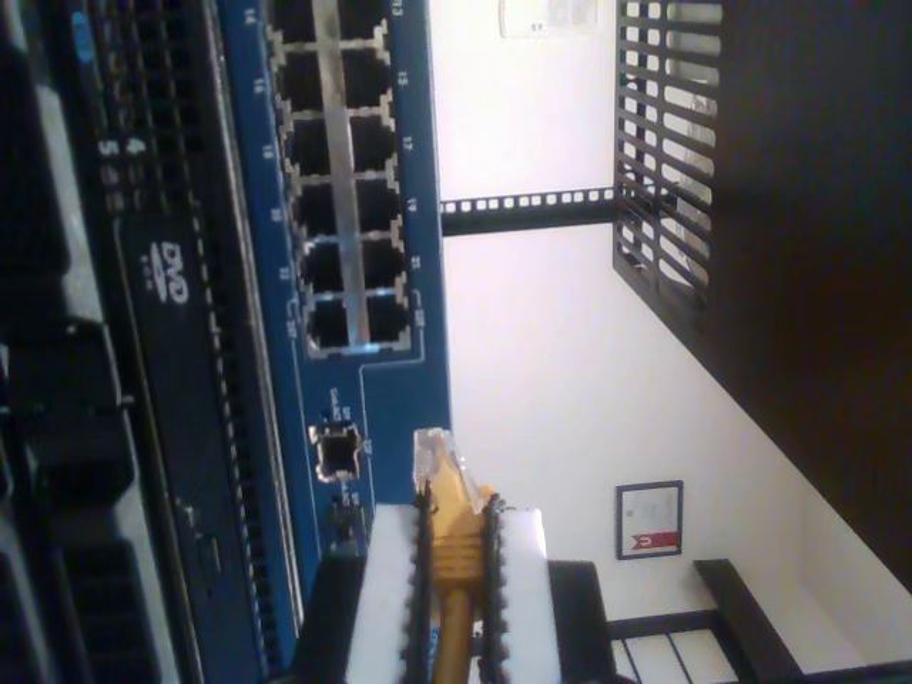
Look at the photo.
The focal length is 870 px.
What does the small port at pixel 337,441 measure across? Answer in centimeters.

1.1 centimeters

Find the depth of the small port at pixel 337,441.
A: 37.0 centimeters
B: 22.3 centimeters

B: 22.3 centimeters

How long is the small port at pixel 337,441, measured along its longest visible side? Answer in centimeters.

1.6 centimeters

